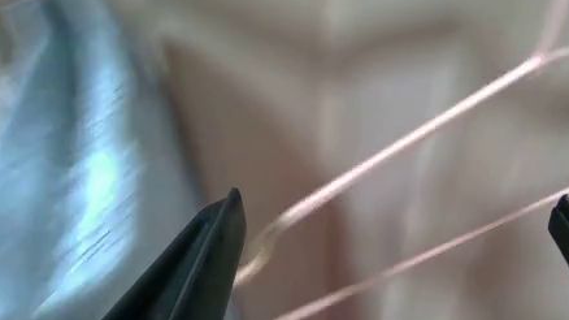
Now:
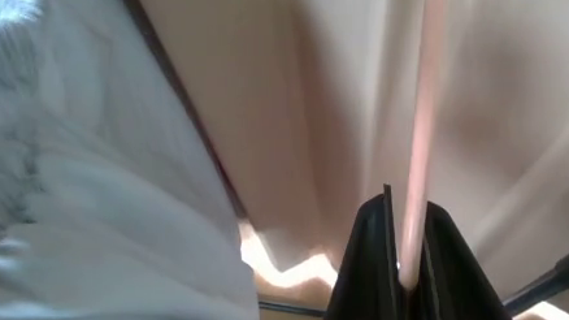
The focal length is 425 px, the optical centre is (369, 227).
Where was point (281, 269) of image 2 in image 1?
out of view
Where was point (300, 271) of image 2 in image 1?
out of view
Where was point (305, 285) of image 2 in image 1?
out of view
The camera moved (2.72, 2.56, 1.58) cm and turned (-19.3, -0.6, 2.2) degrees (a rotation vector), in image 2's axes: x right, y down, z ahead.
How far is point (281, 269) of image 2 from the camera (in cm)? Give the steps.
Same point in image 1: out of view, so can't triangulate
Depth by eye ≈ 105.9 cm
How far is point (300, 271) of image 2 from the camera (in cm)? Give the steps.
Same point in image 1: out of view, so can't triangulate
Depth by eye ≈ 107.0 cm
